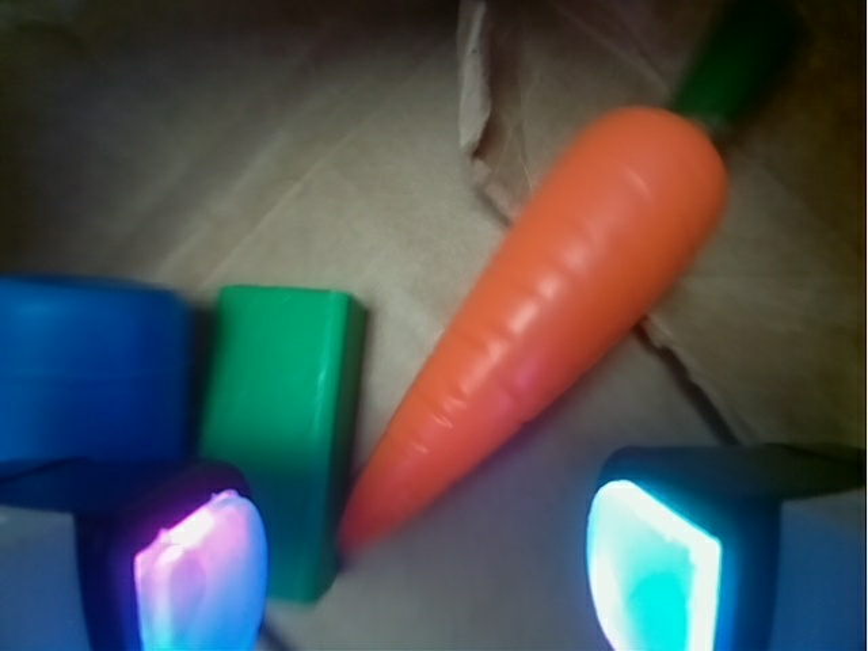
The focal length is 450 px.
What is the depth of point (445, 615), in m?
0.095
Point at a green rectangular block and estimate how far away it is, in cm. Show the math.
Position in the image: (286, 422)
Opposite edges: (201, 432), (352, 451)
Size in the image = √((352 - 201)² + (451 - 432)²) = 152 px
Actual size ≈ 3.2 cm
Depth = focal length × actual size / size in the image = 450 × 3.2 / 152 = 9.5 cm
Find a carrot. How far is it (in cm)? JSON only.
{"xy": [549, 327], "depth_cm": 7.8}
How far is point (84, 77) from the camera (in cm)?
8.5
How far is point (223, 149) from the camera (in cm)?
10.5
